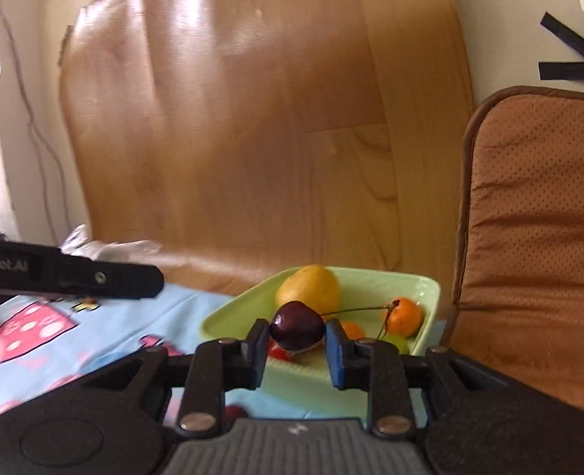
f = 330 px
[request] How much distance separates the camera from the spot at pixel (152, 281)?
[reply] 0.159 meters
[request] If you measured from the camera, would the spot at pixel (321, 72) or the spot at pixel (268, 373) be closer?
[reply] The spot at pixel (268, 373)
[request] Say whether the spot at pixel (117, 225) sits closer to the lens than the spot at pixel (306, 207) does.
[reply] No
